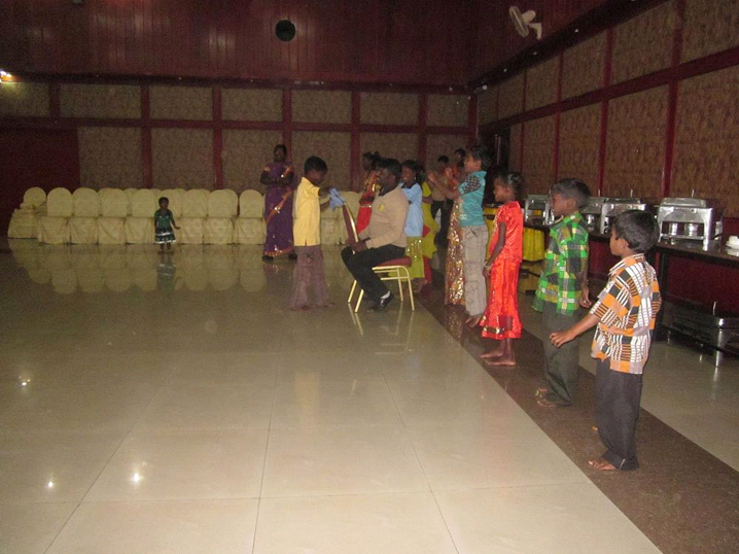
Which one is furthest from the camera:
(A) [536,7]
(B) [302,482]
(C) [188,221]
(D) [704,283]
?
(C) [188,221]

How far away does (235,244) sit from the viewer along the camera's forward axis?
10156 mm

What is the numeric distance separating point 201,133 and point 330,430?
376 inches

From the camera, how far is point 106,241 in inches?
388

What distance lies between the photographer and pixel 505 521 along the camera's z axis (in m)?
2.18

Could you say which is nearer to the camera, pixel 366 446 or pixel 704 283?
pixel 366 446

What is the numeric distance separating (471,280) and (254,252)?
17.1ft

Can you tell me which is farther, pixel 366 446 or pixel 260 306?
pixel 260 306

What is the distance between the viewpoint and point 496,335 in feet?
12.9

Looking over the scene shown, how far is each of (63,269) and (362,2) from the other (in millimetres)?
6732

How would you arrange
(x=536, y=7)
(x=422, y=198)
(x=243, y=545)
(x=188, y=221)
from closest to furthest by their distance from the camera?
(x=243, y=545) < (x=422, y=198) < (x=536, y=7) < (x=188, y=221)

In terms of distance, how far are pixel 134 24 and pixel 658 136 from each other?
8663 millimetres

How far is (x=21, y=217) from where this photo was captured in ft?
34.4

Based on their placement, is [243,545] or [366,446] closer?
[243,545]

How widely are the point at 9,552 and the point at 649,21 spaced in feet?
21.0

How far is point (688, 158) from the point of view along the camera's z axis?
17.5ft

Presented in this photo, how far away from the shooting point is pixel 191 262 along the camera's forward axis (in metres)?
8.22

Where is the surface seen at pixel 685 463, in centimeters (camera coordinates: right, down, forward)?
(136, 80, 264)

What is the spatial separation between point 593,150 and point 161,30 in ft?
24.7

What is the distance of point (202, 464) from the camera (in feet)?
8.38

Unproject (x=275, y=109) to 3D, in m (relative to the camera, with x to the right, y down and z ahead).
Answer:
(-1.74, -3.10, 11.41)

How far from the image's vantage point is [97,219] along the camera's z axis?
9883mm

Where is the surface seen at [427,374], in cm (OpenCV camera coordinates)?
(36, 60, 378)
